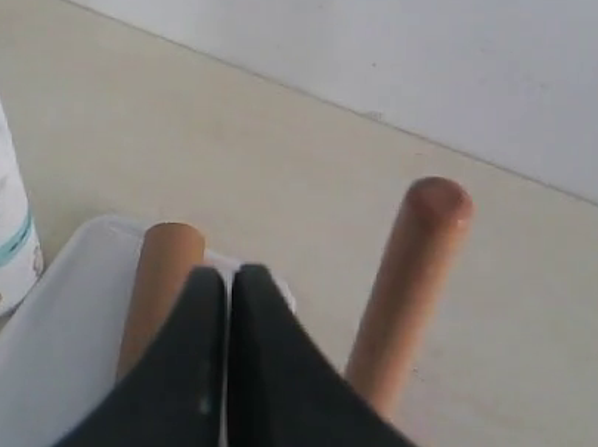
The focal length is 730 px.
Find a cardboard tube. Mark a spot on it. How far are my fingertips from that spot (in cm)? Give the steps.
Where the fingertips would meet: at (230, 317), depth ~ 12.0 cm
Cardboard tube: at (434, 214), depth ~ 25.3 cm
Forward = object depth - fingertip depth = 25.3 - 12.0 = 13.3 cm
Right of the fingertips ~ 7.0 cm
Down from the fingertips ~ -0.1 cm
Straight-line distance = sqrt(forward**2 + right**2 + down**2) = sqrt(13.3**2 + 7.0**2 + (-0.1)**2) = 15.0 cm
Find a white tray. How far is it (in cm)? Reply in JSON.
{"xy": [45, 372], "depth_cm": 54.0}
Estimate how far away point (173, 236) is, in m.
0.572
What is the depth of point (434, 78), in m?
0.678
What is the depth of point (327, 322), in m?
0.579
